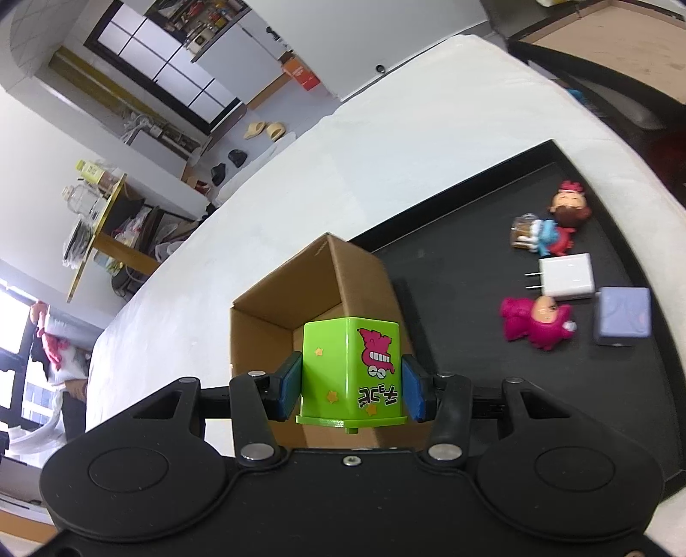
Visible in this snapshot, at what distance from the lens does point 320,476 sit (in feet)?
0.17

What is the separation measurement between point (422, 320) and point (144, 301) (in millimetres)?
867

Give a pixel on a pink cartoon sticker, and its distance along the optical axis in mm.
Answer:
(375,347), 125 mm

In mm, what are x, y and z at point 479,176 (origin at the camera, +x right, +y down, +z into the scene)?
(124, -107, 286)

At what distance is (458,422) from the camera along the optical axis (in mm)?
67

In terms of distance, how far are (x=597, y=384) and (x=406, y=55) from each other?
5.043 feet

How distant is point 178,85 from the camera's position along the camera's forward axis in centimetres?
221.9

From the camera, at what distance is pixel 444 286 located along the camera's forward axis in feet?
0.98

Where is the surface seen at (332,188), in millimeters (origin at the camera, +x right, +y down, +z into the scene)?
(-31, -146, 468)

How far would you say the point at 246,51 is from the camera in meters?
1.82

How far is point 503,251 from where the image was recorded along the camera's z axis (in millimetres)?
274

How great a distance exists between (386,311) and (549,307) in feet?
0.42

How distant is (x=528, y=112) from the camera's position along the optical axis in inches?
12.12

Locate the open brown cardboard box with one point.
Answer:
(365,279)

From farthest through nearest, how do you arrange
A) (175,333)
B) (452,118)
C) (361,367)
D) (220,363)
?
(175,333) → (220,363) → (452,118) → (361,367)

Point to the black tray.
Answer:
[472,214]

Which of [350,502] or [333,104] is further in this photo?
[333,104]

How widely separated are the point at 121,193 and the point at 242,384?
1715 millimetres

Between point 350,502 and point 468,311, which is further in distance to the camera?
point 468,311

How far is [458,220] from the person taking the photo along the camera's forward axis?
0.32 metres
